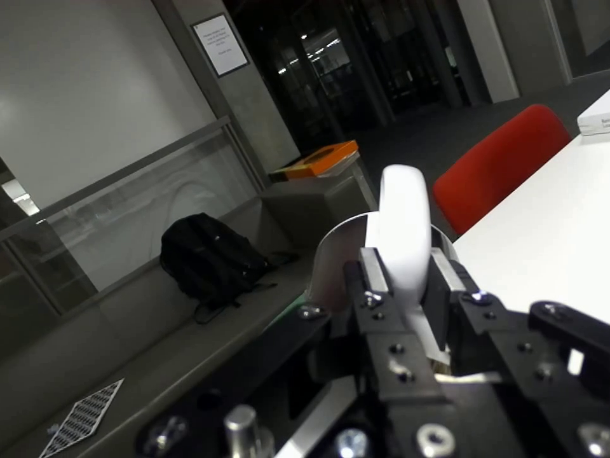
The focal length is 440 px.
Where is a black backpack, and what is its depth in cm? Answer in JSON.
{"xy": [212, 261], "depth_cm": 184.5}
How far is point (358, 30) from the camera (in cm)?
525.8
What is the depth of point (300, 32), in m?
5.593
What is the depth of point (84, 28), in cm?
233.3
